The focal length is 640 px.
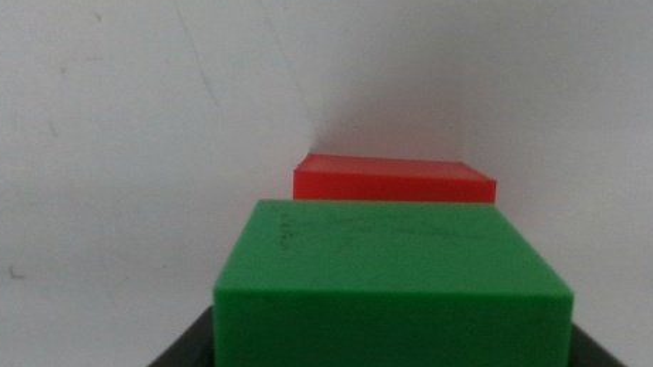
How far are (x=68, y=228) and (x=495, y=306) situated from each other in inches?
6.32

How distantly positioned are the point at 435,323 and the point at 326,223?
43 millimetres

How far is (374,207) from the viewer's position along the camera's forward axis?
5.67 inches

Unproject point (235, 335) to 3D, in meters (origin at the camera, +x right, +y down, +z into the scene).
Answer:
(-0.013, 0.022, 0.094)

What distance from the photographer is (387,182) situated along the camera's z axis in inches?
6.78

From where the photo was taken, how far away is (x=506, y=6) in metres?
0.20

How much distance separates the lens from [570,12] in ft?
0.64

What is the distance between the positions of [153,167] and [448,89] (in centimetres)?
9.7

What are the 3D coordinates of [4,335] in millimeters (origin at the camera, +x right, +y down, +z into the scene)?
(-108, 51, 219)

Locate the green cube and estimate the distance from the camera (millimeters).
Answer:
(393, 322), 93 millimeters

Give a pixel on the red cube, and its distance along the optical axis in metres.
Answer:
[394,179], 0.173 metres

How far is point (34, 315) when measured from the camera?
217mm

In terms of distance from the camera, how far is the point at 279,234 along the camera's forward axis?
0.405 feet

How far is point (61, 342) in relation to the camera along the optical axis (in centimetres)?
21.9

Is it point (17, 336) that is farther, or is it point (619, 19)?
point (17, 336)

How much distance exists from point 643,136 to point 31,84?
0.633 feet

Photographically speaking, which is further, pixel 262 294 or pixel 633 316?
pixel 633 316

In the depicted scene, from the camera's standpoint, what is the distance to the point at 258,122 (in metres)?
0.20
